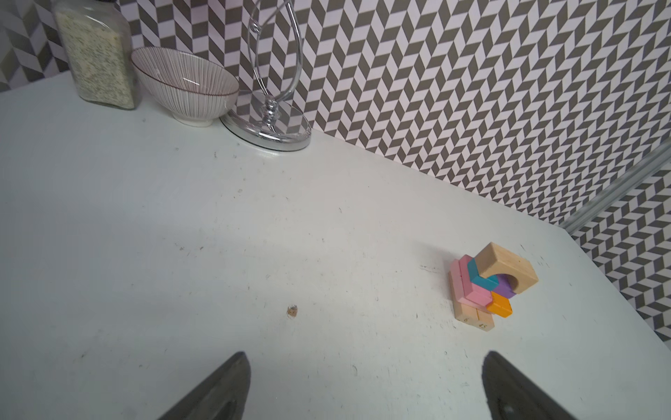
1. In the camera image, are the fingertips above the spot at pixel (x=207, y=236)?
No.
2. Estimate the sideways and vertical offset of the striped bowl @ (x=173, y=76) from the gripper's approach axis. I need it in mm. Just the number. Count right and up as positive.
-263, 118
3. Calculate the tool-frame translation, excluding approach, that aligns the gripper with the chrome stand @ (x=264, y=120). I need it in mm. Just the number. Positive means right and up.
-149, 64
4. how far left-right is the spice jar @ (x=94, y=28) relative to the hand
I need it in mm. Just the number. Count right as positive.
-271
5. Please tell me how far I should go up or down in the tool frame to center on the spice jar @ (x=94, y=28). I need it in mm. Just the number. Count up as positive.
150
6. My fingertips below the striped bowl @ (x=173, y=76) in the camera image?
Yes.
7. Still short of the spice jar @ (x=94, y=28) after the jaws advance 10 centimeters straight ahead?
Yes.
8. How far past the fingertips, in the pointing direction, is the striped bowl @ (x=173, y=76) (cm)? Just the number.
33.1
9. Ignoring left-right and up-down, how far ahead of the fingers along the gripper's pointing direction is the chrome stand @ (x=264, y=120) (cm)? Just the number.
34.8
